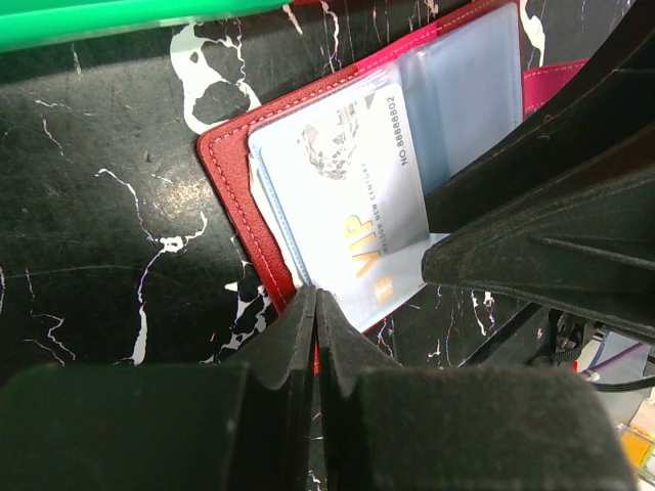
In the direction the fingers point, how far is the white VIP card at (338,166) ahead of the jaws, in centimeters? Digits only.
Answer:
2.5
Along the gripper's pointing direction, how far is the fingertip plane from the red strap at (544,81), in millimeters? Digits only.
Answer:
122
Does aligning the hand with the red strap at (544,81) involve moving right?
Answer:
yep
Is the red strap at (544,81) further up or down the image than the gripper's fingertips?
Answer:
up
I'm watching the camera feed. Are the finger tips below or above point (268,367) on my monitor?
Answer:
above
